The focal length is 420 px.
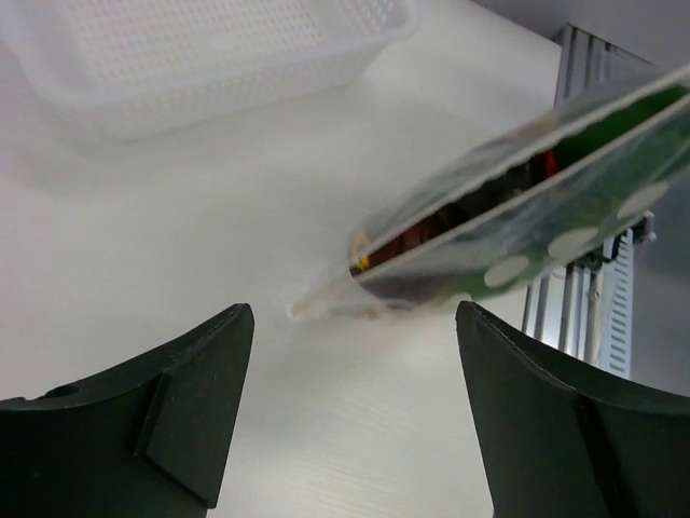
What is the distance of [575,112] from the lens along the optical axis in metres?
0.194

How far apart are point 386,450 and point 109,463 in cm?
33.5

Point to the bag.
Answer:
(474, 243)

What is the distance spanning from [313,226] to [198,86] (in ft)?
0.526

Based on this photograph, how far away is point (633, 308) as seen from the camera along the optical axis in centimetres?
48.5

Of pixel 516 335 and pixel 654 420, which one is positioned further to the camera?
pixel 516 335

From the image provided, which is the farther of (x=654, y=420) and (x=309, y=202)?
(x=309, y=202)

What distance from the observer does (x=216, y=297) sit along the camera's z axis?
1.228 feet

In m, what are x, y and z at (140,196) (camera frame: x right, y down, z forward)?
(-0.195, -0.058, 0.389)

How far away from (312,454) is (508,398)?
0.947 feet

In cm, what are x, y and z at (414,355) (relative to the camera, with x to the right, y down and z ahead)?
(6.1, 9.1, 40.1)

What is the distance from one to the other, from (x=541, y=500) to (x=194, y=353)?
0.265 feet

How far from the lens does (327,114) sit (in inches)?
18.64

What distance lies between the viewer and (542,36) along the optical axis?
26.47 inches

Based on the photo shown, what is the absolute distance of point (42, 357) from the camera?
325mm

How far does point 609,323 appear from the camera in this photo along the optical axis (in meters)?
0.468

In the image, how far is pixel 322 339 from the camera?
38.5 cm

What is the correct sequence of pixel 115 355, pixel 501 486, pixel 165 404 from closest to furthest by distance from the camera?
pixel 165 404 → pixel 501 486 → pixel 115 355
